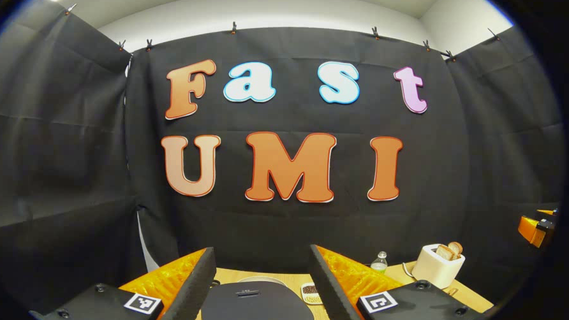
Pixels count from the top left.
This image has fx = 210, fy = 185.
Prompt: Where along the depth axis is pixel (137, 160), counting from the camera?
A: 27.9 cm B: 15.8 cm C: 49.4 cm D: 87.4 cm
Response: D

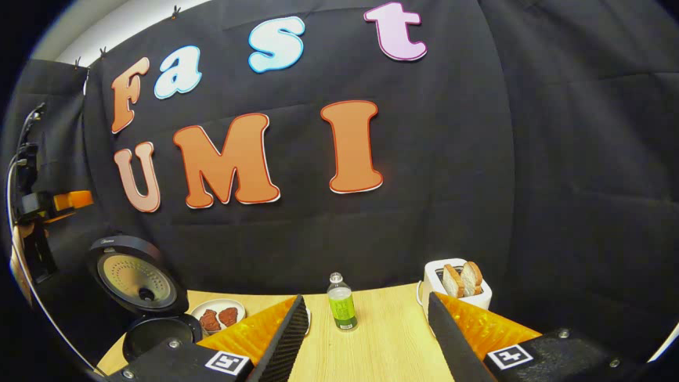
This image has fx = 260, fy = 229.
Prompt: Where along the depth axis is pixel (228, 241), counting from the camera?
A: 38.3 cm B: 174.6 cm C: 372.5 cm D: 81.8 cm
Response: D

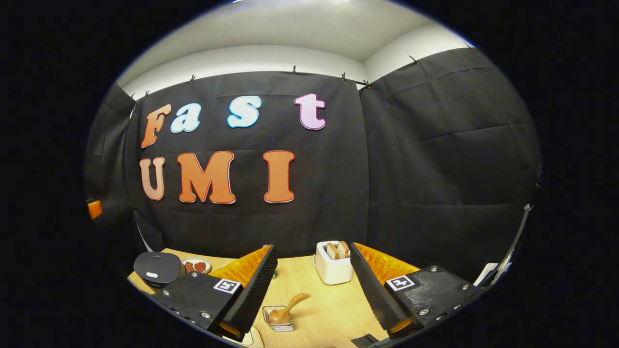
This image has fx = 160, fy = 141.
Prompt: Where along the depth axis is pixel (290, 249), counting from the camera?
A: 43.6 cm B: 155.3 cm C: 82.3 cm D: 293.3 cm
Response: C

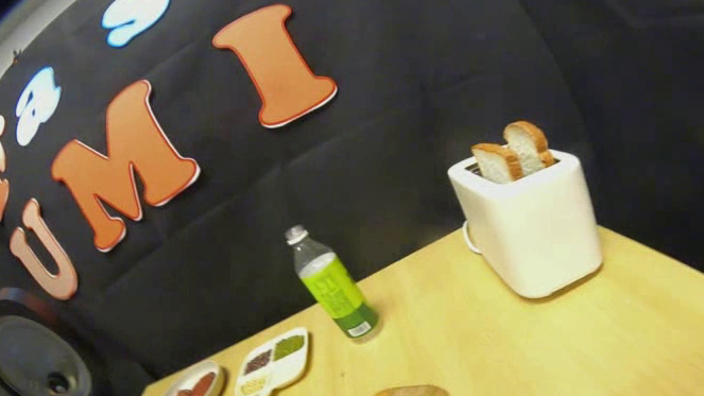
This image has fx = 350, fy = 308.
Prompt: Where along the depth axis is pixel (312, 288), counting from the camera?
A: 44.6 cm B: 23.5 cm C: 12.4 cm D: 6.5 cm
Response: A

